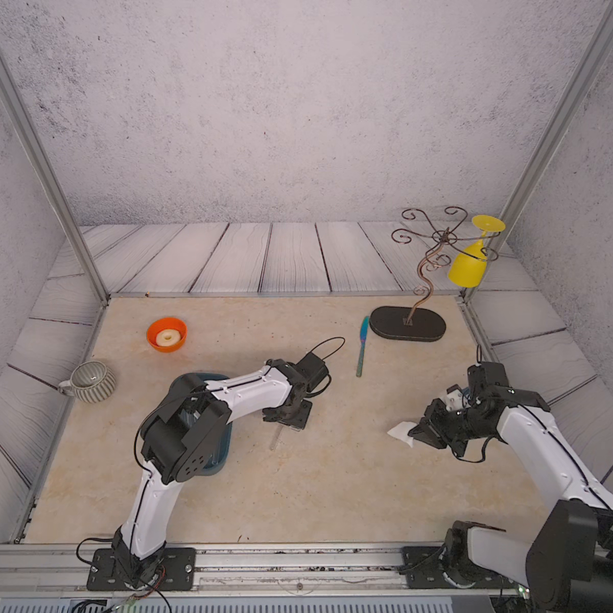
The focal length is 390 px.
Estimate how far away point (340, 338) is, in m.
0.85
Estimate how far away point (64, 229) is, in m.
1.05
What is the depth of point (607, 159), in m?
0.76
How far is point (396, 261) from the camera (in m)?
1.19
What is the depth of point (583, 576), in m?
0.40
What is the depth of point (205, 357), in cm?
108.4
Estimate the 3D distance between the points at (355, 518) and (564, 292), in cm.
69.2
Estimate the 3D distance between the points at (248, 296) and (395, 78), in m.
0.69
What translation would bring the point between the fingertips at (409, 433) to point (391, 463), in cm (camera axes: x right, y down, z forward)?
-2.1, 8.4, 5.8
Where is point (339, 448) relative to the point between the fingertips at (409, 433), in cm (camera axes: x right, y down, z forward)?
-13.4, 5.7, 8.0
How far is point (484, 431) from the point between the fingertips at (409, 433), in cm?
17.6
